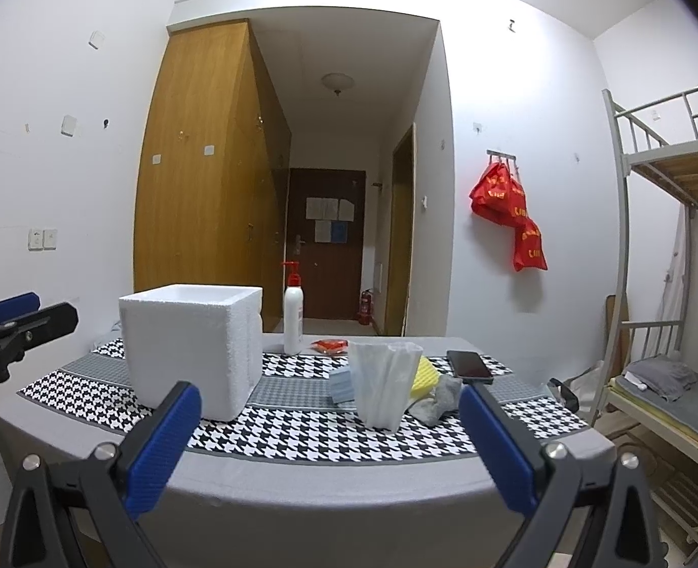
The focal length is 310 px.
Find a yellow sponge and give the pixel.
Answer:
(423,376)

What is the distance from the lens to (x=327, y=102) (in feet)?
9.739

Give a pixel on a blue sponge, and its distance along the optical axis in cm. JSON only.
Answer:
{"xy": [342, 386], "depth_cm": 44.3}

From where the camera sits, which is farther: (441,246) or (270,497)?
(441,246)

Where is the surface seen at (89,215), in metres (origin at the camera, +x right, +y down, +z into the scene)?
(-1.271, -0.358, 1.108)

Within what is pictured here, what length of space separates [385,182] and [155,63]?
8.890 ft

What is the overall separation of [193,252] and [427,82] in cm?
195.5

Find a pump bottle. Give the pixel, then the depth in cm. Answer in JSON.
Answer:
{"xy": [294, 313], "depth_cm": 64.1}

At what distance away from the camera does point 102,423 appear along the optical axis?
0.284 meters

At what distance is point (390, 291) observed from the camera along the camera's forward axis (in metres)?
3.158

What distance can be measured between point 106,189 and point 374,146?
11.651 ft

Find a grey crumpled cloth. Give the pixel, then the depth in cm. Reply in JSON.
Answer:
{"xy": [438, 399], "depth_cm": 40.1}

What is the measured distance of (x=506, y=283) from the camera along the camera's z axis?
1612 millimetres

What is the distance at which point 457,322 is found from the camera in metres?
1.618

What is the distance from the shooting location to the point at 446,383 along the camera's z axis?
0.411m

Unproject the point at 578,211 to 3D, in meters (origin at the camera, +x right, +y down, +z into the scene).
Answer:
(1.522, -0.490, 1.602)

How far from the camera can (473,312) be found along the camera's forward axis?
1.617m

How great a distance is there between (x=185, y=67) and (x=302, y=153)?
2624 millimetres

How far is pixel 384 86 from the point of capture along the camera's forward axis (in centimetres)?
251.8

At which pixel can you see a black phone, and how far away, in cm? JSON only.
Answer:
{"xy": [468, 366], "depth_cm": 59.5}

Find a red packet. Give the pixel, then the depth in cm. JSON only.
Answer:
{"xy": [332, 346], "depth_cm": 67.0}

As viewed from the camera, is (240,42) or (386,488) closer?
(386,488)

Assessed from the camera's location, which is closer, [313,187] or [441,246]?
[441,246]
